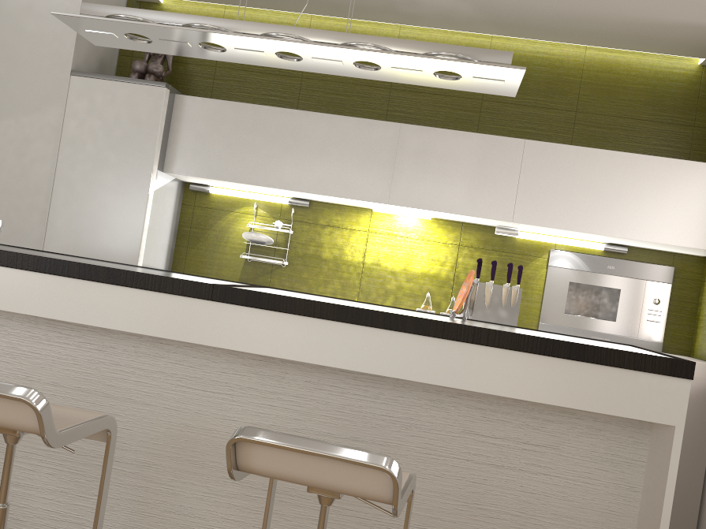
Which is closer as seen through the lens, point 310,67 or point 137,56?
point 310,67

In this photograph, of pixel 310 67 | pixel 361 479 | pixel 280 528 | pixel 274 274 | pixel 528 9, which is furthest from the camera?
pixel 274 274

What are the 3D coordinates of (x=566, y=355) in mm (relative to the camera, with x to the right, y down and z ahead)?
(637, 270, 2076)

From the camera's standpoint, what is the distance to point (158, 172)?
3746mm

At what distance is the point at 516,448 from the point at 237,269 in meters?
2.24

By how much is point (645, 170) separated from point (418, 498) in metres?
2.13

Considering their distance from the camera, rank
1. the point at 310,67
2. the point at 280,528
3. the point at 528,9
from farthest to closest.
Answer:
the point at 528,9, the point at 310,67, the point at 280,528

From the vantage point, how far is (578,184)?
3.54 metres

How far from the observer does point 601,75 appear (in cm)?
387

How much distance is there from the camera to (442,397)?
2.32m

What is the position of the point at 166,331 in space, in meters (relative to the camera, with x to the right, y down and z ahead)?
(-0.60, 0.21, 2.23)

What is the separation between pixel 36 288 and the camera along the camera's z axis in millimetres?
2291

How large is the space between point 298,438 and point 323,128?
2442mm

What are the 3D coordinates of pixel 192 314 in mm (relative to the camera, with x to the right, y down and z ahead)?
(-509, 158, 2224)

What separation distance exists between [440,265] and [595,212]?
2.90 feet

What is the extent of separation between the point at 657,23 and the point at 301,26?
1.91 metres

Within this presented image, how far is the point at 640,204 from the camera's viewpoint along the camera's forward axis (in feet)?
11.5

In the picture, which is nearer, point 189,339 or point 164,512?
point 189,339

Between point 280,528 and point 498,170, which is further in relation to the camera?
point 498,170

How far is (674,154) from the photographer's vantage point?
3811 millimetres

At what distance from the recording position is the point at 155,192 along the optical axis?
3745 mm

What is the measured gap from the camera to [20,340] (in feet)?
8.23

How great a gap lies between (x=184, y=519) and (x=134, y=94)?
227 cm
